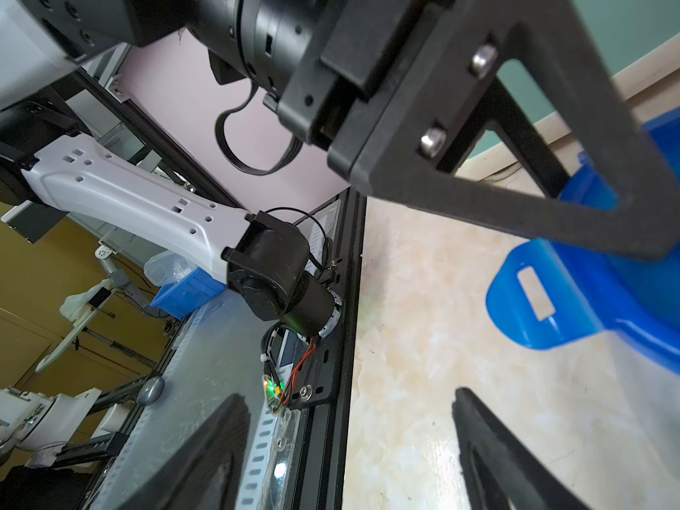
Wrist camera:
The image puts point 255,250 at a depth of 0.296 meters.
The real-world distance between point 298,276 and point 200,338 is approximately 0.438 meters.
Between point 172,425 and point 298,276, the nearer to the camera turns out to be point 298,276.
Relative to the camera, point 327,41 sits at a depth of 0.077 meters.
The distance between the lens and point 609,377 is 0.175 meters.
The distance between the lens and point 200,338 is 0.635 meters.
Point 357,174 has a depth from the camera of 0.080 meters.
